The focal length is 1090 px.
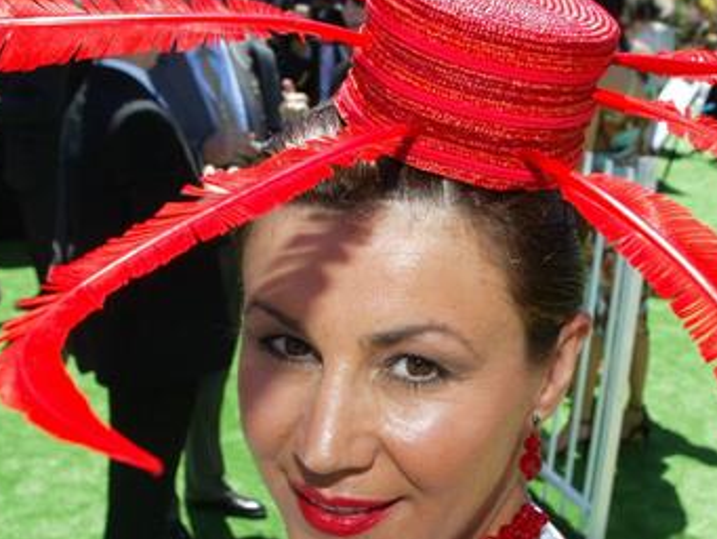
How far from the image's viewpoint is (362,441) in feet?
3.66

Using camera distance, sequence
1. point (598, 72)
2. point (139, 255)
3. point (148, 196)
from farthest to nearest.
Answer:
point (148, 196), point (598, 72), point (139, 255)

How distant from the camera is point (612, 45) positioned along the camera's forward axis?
116 centimetres

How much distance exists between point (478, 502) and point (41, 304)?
1.81ft

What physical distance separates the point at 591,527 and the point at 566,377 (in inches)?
111

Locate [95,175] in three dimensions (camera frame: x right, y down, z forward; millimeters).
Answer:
(-712, -254, 3034)

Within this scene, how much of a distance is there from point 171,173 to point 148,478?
87cm

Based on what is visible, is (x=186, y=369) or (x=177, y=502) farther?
(x=177, y=502)

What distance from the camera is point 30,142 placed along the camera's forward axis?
18.5 feet

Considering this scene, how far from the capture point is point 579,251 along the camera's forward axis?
1.34m

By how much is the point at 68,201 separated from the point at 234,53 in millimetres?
1316

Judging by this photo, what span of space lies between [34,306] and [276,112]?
3886mm

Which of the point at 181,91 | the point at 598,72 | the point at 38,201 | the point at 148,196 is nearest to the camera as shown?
the point at 598,72

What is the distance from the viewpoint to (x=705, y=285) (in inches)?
38.2

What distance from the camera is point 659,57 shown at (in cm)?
131

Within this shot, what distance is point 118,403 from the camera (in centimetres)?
316

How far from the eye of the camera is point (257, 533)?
412 cm

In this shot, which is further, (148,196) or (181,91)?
(181,91)

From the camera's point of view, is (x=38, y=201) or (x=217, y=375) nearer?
(x=217, y=375)

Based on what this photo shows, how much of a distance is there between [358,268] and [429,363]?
0.12 meters

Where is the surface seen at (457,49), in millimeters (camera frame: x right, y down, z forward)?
(100, -222, 1097)

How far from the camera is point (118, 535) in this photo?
324cm

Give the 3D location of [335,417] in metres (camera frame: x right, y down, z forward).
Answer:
(-0.02, 0.15, 1.11)
